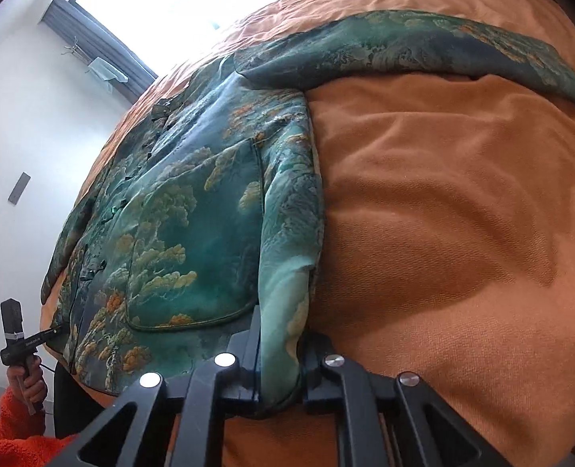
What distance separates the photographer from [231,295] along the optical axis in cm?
12.7

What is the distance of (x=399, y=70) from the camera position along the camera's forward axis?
0.177 m

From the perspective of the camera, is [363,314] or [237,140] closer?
[363,314]

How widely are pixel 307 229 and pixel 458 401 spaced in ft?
0.331

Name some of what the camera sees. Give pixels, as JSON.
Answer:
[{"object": "bright window", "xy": [163, 2]}]

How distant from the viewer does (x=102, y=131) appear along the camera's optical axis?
180.5 centimetres

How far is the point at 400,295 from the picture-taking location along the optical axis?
99 mm

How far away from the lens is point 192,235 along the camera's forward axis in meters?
0.166

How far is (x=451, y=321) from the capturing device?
8.2 centimetres

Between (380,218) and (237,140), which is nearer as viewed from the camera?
(380,218)

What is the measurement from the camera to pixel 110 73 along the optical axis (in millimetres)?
1653

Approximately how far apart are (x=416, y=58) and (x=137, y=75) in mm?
3013

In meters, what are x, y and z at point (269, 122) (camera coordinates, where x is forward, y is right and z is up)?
(0.194, -0.015, 0.094)

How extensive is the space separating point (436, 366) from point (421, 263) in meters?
0.047

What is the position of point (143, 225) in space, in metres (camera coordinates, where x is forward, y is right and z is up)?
(0.198, -0.131, 0.009)

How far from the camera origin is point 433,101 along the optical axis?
14.2 centimetres

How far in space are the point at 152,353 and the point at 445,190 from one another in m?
0.199

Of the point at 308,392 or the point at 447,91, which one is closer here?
the point at 308,392
